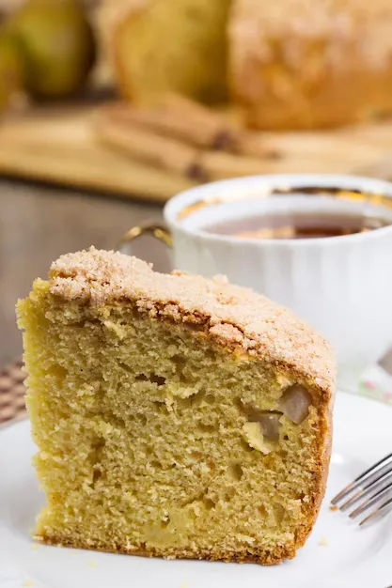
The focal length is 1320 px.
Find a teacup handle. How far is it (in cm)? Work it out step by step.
Position in the image: (142, 230)
Edges: (117, 242), (169, 231)
Span in the image = √((169 - 117)² + (242 - 231)²) = 53 px
Actual span ≈ 2.0 cm
Distance = focal length × actual span / span in the image = 1320 × 2.0 / 53 = 49.8 cm
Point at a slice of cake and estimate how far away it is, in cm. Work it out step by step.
Position in the image: (173, 411)
Edges: (29, 296), (311, 527)
Span in the image = √((311 - 29)² + (527 - 296)²) = 365 px
Actual span ≈ 10.9 cm
Distance = focal length × actual span / span in the image = 1320 × 10.9 / 365 = 39.4 cm
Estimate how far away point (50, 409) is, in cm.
40.2
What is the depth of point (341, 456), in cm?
42.2
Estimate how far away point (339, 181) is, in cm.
51.0
